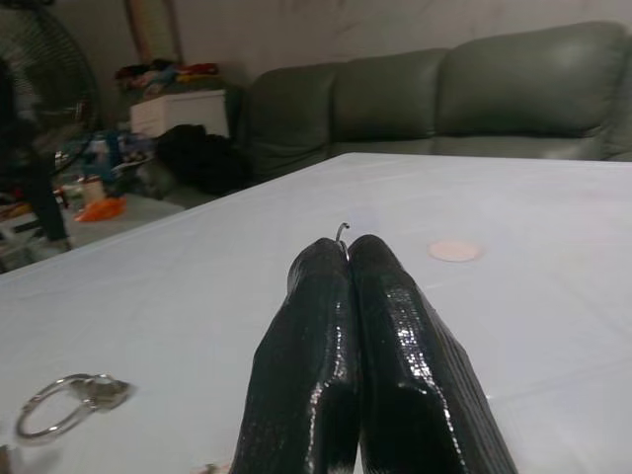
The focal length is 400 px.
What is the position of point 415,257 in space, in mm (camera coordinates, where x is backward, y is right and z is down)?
(-368, 90, 22)

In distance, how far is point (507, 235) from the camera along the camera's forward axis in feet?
1.278

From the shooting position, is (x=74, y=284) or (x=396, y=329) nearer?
(x=396, y=329)

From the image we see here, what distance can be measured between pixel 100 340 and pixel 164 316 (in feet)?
0.154

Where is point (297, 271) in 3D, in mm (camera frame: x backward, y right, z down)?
(-85, -4, 8)

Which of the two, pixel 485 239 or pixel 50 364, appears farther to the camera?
pixel 485 239

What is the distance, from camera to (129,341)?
0.289m

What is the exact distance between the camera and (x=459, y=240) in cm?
39.1

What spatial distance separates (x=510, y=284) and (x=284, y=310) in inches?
11.21

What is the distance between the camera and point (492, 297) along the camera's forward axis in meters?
0.295

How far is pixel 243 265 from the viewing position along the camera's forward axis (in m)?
0.389

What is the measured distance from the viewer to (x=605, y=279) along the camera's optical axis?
0.987 ft

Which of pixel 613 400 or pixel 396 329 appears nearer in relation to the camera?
pixel 396 329

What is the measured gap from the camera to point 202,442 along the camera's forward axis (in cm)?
20.1

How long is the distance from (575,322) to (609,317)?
0.078 feet

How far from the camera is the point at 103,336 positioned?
0.980 ft

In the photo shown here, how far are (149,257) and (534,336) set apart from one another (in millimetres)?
368
